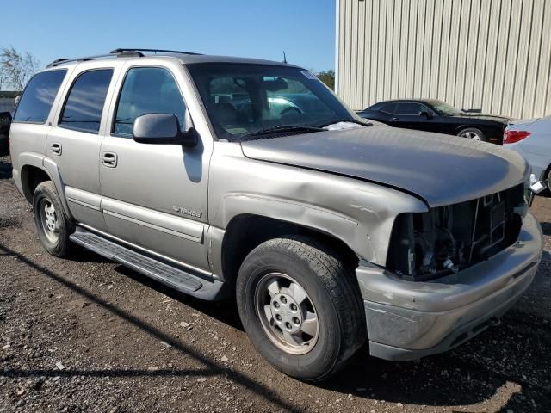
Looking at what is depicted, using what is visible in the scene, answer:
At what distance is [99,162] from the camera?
4066mm

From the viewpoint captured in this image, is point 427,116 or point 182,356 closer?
point 182,356

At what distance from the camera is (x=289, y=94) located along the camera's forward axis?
3.96 meters

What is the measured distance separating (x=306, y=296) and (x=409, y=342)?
24.9 inches

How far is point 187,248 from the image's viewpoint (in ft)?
11.3

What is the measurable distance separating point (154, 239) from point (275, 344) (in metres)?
1.29

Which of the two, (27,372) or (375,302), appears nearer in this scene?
(375,302)

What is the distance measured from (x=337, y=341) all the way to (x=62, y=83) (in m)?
3.82

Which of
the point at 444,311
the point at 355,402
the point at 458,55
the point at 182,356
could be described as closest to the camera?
the point at 444,311

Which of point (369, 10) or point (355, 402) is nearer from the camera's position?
point (355, 402)

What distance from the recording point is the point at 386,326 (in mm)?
2441

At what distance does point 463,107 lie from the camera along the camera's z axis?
15648mm

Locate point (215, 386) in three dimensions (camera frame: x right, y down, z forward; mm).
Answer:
(-359, 1083, 2936)

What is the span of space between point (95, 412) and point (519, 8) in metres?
15.7

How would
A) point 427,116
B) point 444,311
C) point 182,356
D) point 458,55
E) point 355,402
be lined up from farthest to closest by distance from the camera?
1. point 458,55
2. point 427,116
3. point 182,356
4. point 355,402
5. point 444,311

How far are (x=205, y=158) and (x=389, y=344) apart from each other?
162 cm

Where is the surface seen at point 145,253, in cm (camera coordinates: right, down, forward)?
(-105, 38, 396)

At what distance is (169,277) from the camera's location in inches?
140

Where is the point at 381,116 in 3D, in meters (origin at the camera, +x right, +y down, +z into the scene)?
(2.90, -2.46, 13.35)

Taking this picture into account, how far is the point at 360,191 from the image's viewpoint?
2432mm

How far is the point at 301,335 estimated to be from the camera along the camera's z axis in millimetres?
2963

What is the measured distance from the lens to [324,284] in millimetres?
2596

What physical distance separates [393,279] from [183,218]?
1621 millimetres
